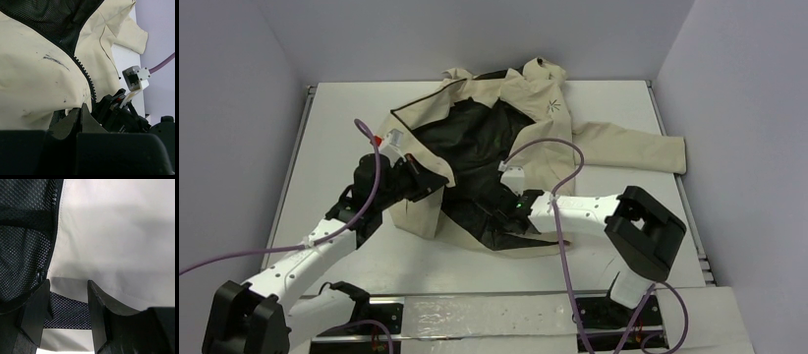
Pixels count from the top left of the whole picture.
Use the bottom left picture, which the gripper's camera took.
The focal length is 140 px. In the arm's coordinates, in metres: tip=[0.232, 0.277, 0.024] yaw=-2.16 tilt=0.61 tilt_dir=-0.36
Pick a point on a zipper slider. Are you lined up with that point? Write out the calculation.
Zipper slider: pixel (40, 276)
Spot straight below the gripper: (69, 281)
Gap right in the picture ≈ -0.030 m
Gap up in the picture ≈ 0.005 m
Picture right, in the arm's axes = (cos(yaw), sin(yaw)) = (cos(-2.16), sin(-2.16)) = (-0.556, -0.831)
Picture up, in the arm's axes = (-sin(yaw), cos(yaw)) = (0.831, -0.556)
Move = gap right * picture right + gap up * picture up = -0.030 * (-0.556, -0.831) + 0.005 * (0.831, -0.556) = (0.021, 0.022) m
Goal = tip + move = (0.232, 0.277) + (0.021, 0.022) = (0.253, 0.299) m
Length of the move = sqrt(0.021^2 + 0.022^2) = 0.030 m
Lined up (within 0.02 m)? 0.030 >= 0.02, so no
